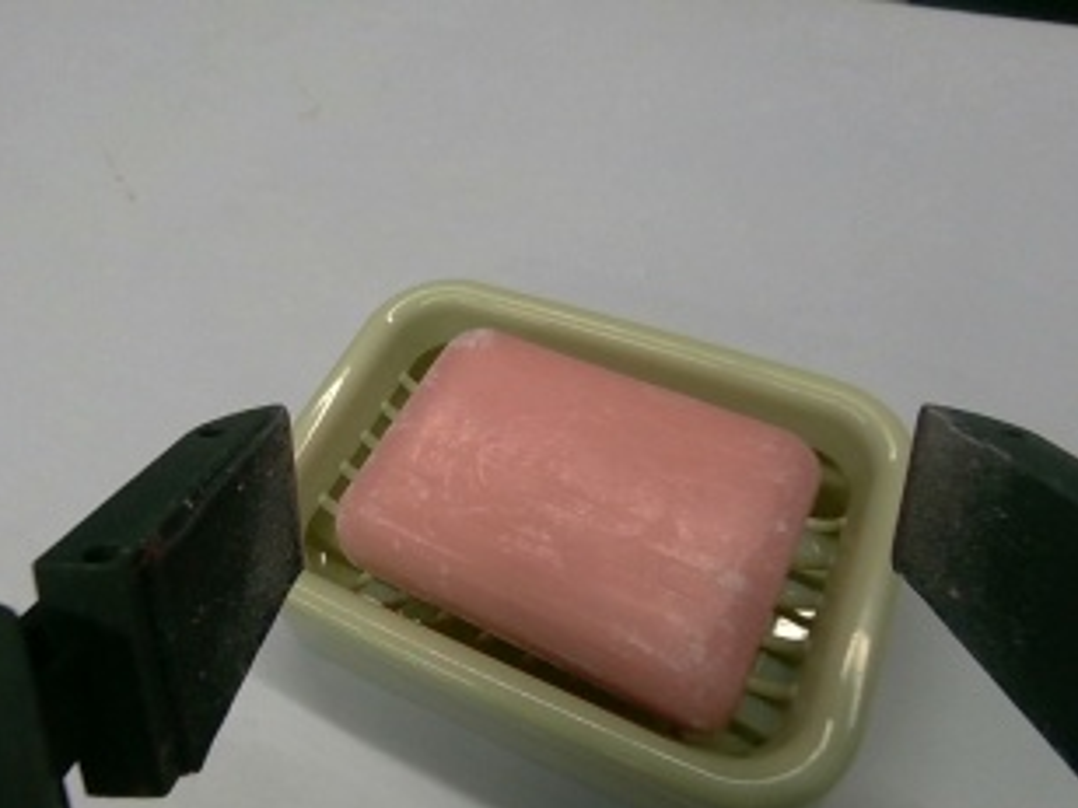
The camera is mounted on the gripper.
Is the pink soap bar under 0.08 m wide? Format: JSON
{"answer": true}
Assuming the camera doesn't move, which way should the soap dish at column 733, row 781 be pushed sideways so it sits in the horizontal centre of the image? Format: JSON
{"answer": "left"}
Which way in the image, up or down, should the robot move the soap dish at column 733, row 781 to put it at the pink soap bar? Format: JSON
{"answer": "up"}
